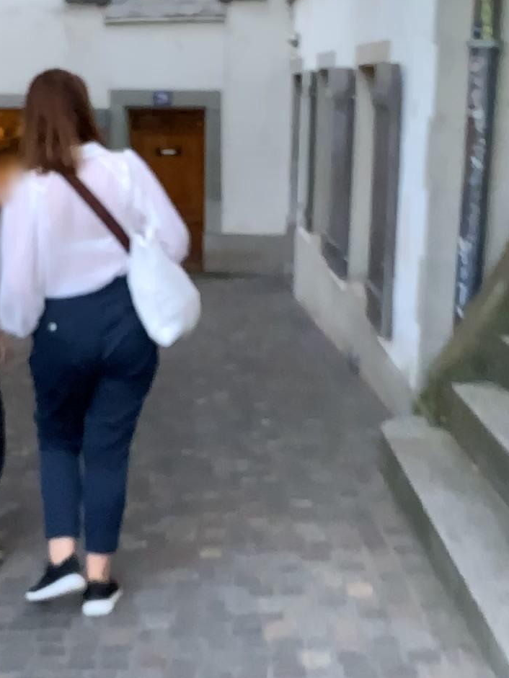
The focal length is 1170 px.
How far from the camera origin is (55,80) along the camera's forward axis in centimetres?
346

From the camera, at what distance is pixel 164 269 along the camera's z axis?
135 inches

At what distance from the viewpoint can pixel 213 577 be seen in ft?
13.0

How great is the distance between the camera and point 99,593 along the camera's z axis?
368cm

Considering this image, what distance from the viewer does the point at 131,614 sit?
3.66 meters

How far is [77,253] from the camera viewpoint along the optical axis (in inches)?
135

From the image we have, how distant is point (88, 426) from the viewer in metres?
3.61

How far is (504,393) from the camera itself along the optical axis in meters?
4.96

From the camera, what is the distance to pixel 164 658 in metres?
3.33
